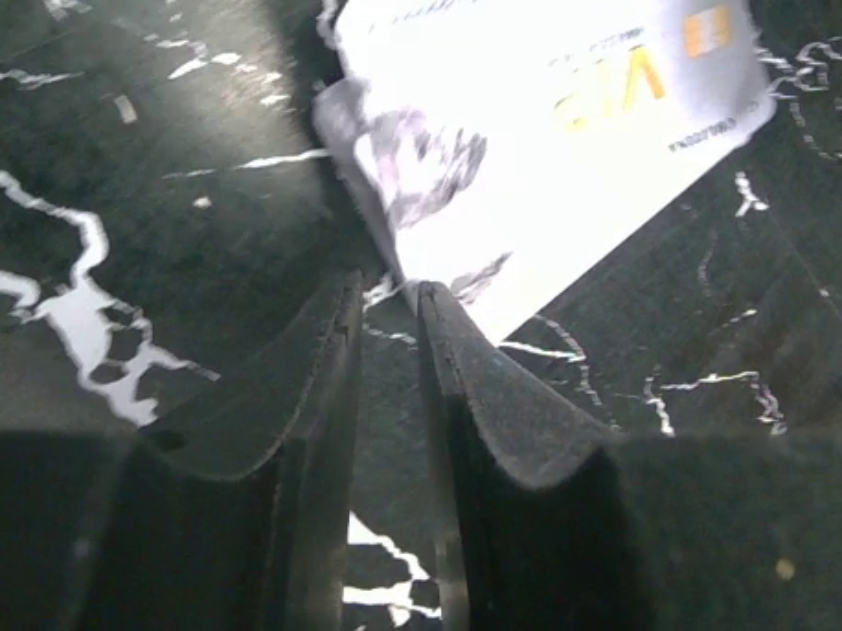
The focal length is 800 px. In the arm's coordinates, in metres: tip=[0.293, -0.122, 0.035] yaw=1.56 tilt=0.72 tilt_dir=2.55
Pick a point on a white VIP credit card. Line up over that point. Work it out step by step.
White VIP credit card: at (556, 89)
Where the gripper would land: (348, 261)
Error right in the picture ≈ 0.032 m
Error up in the picture ≈ 0.036 m
Picture right, in the arm's axes = (cos(yaw), sin(yaw)) = (cos(1.56), sin(1.56)) = (0.011, 1.000)
Picture up, in the arm's axes = (-sin(yaw), cos(yaw)) = (-1.000, 0.011)
Move = error right × picture right + error up × picture up = 0.032 × (0.011, 1.000) + 0.036 × (-1.000, 0.011) = (-0.036, 0.032) m
New position = tip + move = (0.293, -0.122) + (-0.036, 0.032) = (0.257, -0.090) m
Distance to move = √((-0.036)² + 0.032²) = 0.048 m
Lined up already (within 0.02 m)? 0.048 ≥ 0.02, so no
